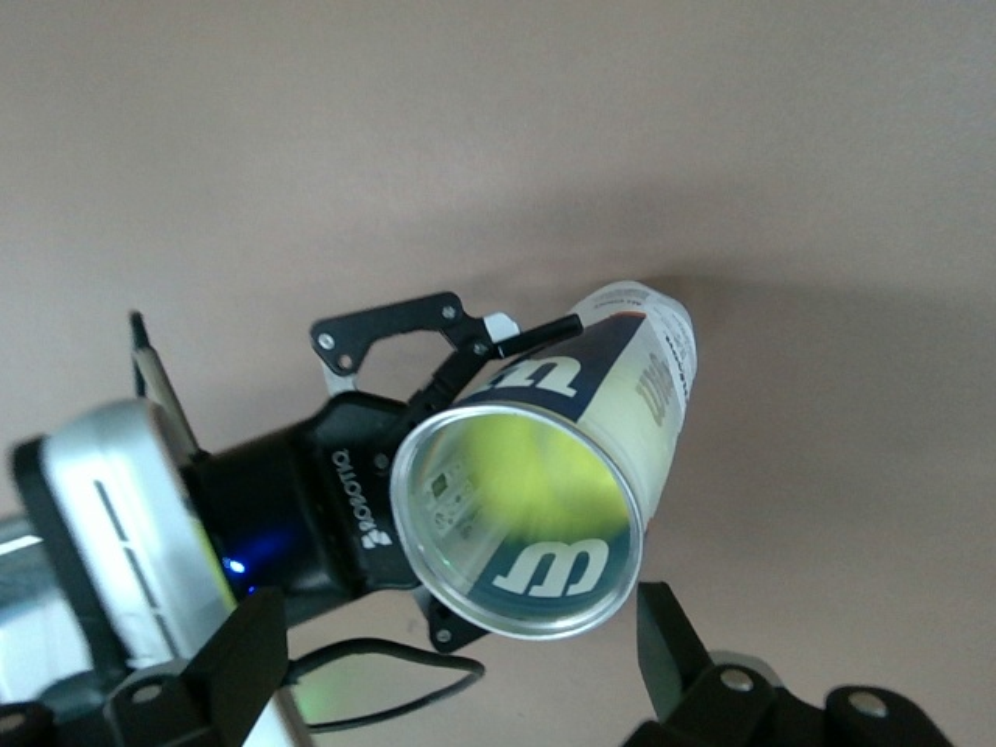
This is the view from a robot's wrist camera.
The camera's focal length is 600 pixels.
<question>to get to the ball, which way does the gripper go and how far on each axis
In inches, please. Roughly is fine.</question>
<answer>1 in right / 0 in up / 3 in forward</answer>
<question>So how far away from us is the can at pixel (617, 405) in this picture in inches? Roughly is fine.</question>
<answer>8 in</answer>
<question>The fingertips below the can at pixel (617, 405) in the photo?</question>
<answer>yes</answer>
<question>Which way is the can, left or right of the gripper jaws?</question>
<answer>right</answer>
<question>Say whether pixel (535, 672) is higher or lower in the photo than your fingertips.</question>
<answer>lower</answer>
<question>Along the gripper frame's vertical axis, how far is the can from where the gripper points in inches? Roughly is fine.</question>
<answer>2 in up</answer>
